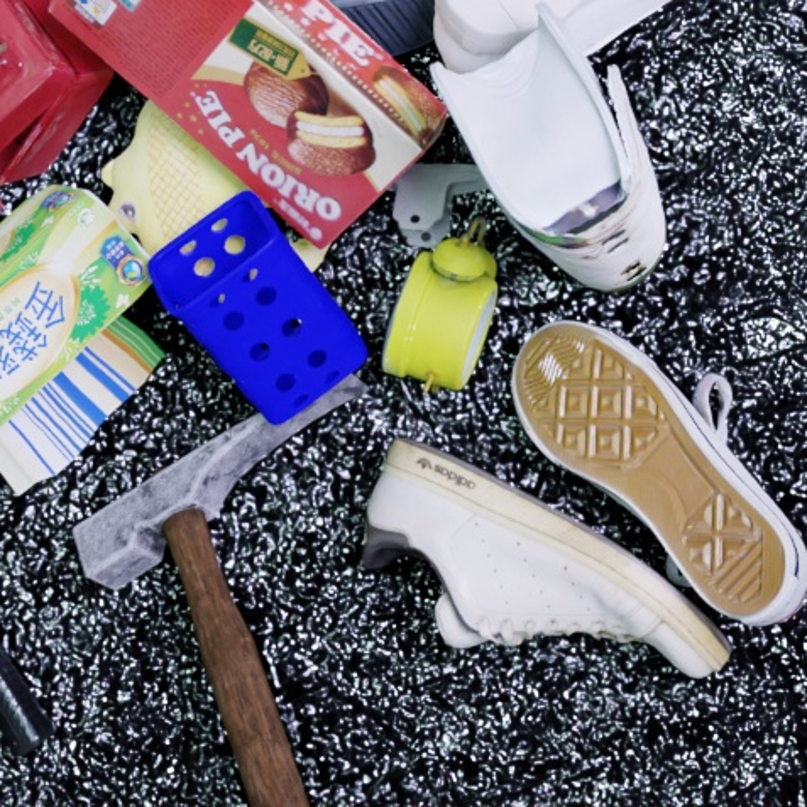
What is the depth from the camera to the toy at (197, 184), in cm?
105.6
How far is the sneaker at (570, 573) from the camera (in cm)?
94.5
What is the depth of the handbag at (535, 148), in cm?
93.1
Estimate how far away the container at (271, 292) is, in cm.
99.1
